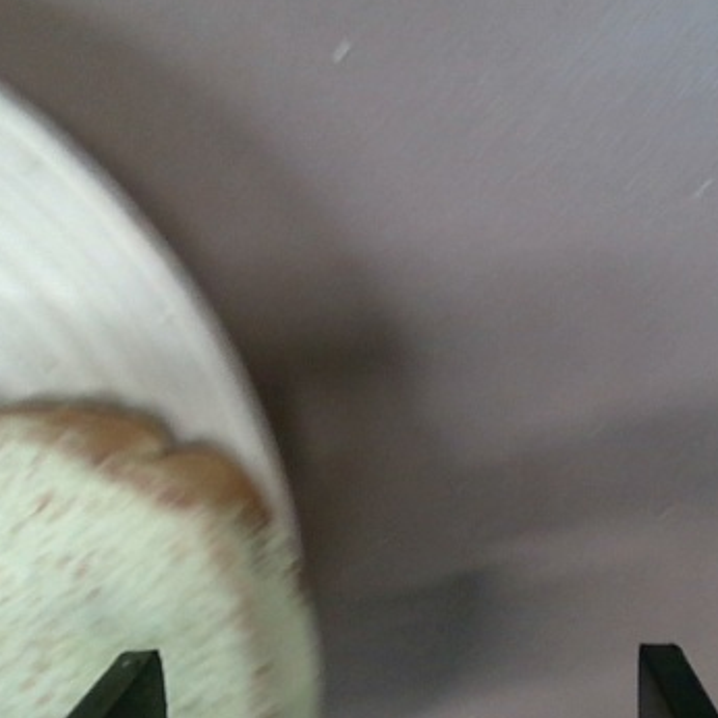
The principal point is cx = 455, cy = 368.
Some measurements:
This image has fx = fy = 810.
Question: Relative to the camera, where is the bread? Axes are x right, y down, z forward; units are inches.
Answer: (-4.0, 1.6, 7.2)

